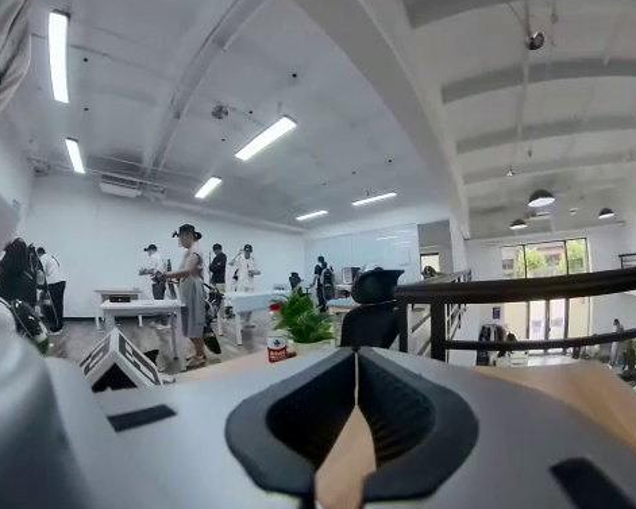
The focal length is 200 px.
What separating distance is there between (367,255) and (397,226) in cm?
123.6

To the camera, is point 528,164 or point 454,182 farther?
point 528,164

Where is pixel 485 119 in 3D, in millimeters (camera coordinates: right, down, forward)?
(2940, -2507, 2512)

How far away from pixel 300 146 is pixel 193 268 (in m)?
3.135

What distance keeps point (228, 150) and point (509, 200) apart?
27.397 ft

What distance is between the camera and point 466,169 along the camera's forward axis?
416.4cm

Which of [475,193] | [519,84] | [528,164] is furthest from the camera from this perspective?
[475,193]

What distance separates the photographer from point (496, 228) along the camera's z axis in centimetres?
540.7

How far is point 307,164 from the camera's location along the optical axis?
15.494 ft

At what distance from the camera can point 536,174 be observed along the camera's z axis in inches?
127.62

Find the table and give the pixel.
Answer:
[160, 308]

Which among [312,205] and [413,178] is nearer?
[413,178]

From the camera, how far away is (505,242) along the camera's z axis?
5.256 m

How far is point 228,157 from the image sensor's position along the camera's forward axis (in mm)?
4329

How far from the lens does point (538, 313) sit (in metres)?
4.594

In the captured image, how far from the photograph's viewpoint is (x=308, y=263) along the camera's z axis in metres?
6.767

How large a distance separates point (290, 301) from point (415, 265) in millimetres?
5246

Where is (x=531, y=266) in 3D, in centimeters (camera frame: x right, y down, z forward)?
(718.3, 48.5, 469.2)
